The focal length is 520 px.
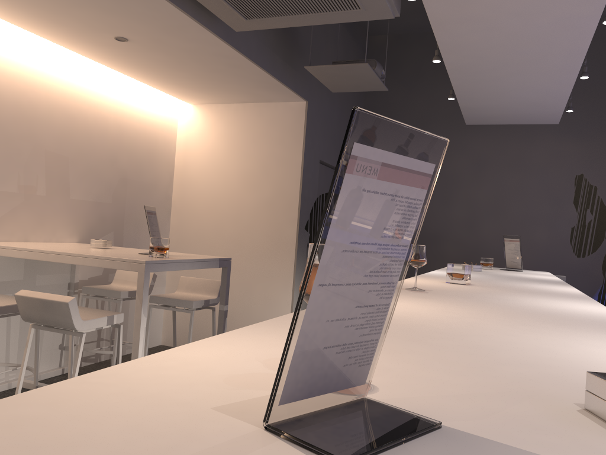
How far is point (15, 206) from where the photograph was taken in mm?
3897

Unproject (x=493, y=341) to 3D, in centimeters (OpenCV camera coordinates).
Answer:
(42, 25, 117)

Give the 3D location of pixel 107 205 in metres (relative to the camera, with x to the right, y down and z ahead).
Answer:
(-1.78, -0.20, 4.78)

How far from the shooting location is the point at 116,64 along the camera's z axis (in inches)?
172

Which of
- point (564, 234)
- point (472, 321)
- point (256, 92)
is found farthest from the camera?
point (564, 234)

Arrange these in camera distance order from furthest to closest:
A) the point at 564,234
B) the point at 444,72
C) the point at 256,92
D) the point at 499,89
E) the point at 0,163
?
1. the point at 444,72
2. the point at 564,234
3. the point at 256,92
4. the point at 499,89
5. the point at 0,163

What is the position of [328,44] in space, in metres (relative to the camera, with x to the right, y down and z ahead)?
(0.27, -1.95, 5.59)

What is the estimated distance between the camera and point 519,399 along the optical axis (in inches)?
28.9

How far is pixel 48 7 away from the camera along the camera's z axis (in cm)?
328

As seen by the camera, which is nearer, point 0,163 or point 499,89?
point 0,163

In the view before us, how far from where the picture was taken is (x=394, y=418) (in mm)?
597

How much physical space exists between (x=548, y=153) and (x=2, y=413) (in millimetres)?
6548

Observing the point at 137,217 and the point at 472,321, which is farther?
the point at 137,217

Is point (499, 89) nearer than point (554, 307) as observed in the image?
No

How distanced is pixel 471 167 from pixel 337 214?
250 inches

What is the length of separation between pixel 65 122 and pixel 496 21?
3314 millimetres

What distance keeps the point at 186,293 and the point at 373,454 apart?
13.0 feet

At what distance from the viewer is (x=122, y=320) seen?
3.18 m

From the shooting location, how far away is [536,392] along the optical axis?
2.55 ft

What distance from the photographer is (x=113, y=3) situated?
3141mm

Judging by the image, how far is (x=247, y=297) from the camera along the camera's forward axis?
531 centimetres

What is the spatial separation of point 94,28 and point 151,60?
0.66m

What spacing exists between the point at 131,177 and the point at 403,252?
480 cm
